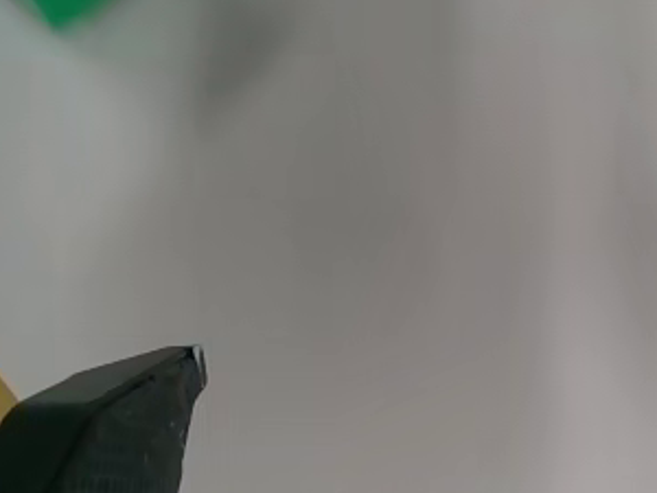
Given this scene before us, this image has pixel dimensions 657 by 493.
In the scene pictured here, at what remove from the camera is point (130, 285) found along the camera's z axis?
177 mm

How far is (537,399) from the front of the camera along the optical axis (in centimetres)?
15.8

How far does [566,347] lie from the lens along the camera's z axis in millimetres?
160

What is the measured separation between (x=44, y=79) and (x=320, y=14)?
0.060 meters

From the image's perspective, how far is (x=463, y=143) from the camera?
0.178 meters

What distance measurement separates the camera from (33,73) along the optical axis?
0.644 feet

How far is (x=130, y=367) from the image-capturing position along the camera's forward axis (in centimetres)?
9.4

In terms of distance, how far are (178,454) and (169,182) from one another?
93 mm

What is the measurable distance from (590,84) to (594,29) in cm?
1.3

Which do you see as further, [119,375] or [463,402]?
[463,402]

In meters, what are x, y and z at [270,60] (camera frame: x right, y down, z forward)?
(-0.012, -0.039, 0.190)

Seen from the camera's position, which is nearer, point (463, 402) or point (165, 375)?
point (165, 375)

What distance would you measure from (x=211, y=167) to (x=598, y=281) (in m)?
0.081

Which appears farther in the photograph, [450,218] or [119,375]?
[450,218]

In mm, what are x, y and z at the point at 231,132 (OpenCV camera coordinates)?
(-19, -23, 185)

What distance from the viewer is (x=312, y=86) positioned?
18.6cm

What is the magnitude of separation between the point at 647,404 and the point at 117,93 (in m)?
0.125

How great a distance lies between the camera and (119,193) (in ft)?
0.605

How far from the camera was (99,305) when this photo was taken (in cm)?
17.7

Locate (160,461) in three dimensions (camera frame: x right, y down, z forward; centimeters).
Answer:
(-1.7, 2.3, 9.3)

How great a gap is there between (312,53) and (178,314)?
0.062 metres
